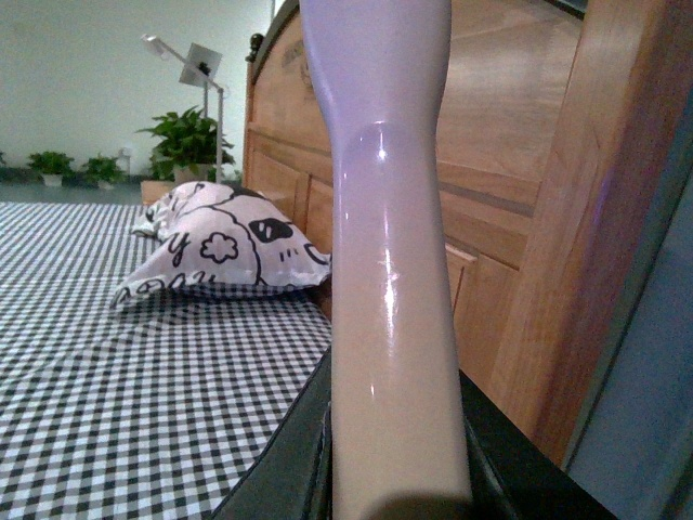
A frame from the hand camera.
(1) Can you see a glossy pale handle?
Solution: Yes
